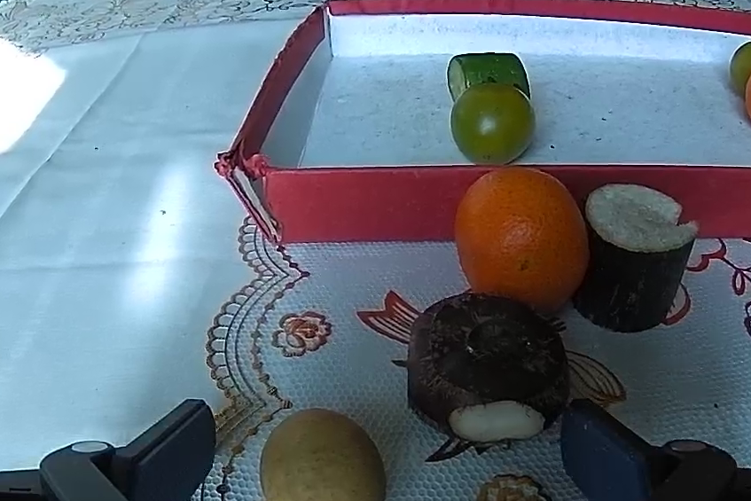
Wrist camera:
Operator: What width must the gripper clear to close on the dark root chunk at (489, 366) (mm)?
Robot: 39 mm
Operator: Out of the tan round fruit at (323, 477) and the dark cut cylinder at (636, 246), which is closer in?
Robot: The tan round fruit
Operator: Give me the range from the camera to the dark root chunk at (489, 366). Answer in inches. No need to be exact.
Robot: 6 in
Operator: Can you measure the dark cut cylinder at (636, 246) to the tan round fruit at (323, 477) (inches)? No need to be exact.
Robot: 4 in
